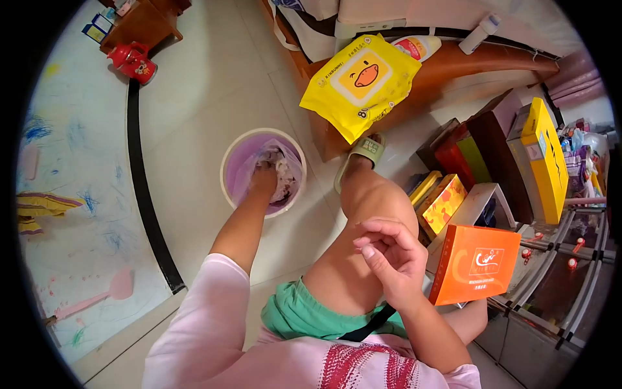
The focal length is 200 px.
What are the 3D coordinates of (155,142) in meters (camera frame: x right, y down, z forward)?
(-0.818, -0.259, 0.704)

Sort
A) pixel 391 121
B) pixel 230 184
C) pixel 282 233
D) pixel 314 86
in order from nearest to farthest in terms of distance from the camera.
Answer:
pixel 314 86 < pixel 230 184 < pixel 391 121 < pixel 282 233

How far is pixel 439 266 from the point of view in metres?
0.32

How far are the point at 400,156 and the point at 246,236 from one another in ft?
3.18

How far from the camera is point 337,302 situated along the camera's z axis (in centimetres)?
26.6

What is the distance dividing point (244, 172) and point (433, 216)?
1.585ft

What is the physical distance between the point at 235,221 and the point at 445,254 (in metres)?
0.40

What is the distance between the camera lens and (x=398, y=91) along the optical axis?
25.8cm

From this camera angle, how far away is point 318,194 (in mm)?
731

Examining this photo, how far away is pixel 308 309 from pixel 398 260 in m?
0.17

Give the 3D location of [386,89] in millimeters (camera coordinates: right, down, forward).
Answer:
(99, -157, 257)

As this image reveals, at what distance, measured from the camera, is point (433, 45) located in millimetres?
258

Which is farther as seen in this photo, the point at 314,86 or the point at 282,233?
the point at 282,233

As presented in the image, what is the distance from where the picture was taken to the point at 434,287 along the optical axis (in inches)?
12.58

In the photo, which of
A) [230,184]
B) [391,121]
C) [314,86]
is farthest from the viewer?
[391,121]

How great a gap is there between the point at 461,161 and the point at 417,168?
0.674 ft

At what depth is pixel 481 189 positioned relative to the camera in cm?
39.3

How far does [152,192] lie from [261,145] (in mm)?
745

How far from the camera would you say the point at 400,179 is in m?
0.70

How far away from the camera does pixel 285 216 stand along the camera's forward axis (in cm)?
74.0

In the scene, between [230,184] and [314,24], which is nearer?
[314,24]

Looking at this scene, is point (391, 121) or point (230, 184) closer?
point (230, 184)

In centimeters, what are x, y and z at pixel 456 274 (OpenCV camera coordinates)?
(27.3, 16.0, 30.6)
